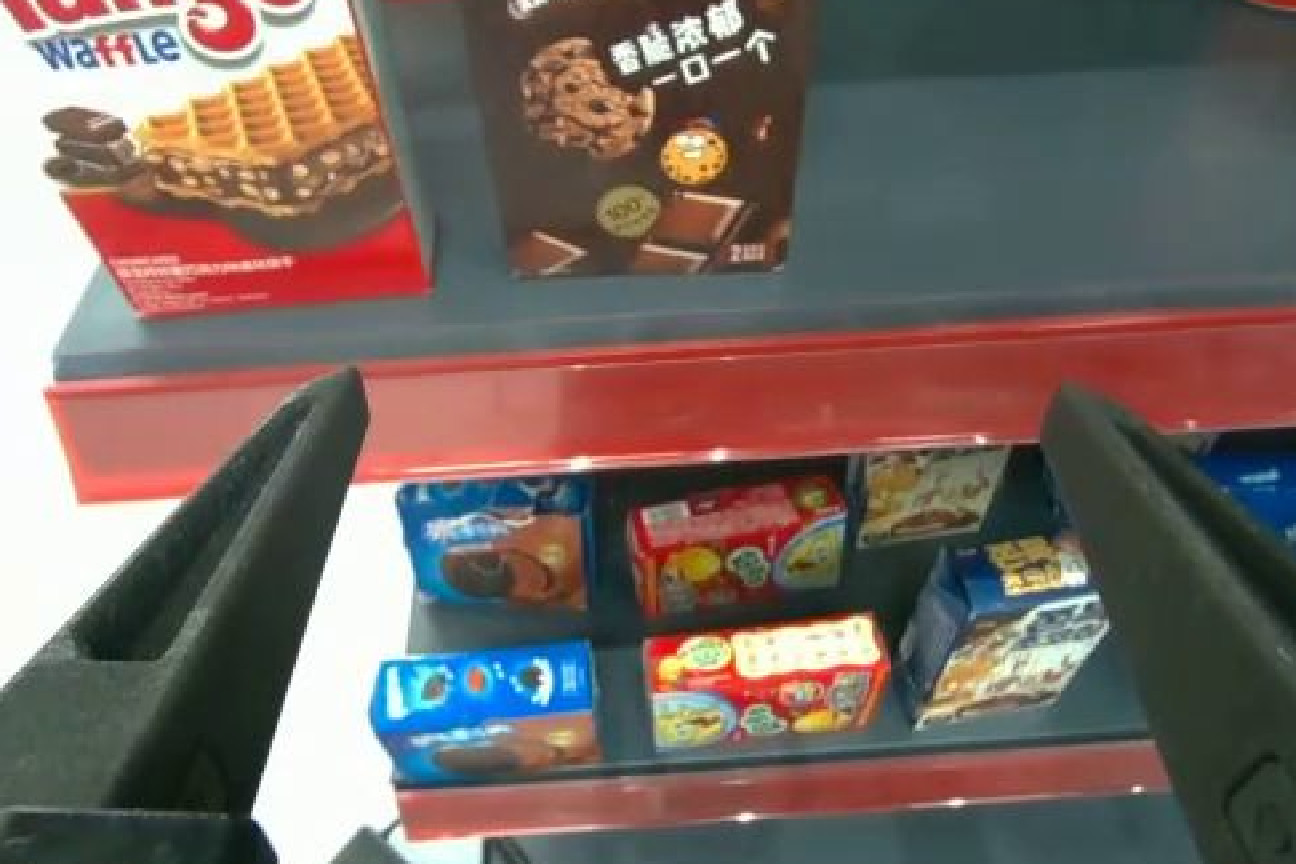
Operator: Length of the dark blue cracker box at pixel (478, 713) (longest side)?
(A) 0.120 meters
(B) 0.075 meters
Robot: A
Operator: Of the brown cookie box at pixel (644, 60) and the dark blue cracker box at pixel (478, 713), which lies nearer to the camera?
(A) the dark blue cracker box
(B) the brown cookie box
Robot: B
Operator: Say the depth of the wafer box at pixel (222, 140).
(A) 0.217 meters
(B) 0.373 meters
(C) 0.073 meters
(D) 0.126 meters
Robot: A
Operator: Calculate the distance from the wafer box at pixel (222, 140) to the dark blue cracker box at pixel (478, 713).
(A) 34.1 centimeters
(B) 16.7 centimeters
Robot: A
